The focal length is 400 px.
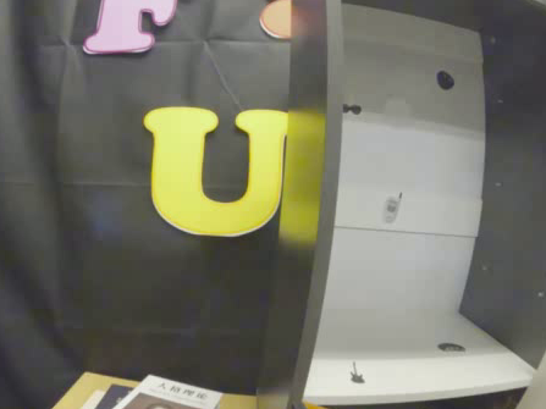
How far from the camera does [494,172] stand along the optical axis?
0.679 metres

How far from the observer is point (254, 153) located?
90.4 centimetres

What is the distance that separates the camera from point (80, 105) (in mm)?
882

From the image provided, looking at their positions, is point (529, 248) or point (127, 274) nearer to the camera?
point (529, 248)

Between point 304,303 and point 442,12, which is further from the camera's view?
point 442,12

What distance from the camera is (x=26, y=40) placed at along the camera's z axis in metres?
0.853

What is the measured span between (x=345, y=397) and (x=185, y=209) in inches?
24.09

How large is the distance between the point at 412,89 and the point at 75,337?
1.044 m

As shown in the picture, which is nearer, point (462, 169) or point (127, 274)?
point (462, 169)

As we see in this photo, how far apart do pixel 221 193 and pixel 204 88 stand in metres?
0.305

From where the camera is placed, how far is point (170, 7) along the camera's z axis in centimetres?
92.8

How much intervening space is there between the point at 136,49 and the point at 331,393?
0.981m

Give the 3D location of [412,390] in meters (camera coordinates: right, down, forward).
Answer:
(0.194, 0.265, 0.433)

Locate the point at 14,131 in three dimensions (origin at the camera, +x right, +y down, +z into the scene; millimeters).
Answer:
(-655, -231, 830)

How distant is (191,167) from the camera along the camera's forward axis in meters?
0.893

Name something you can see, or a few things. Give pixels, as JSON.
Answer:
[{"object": "dark cabinet", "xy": [301, 271]}]

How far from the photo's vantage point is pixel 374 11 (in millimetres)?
699

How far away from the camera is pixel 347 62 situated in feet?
2.299
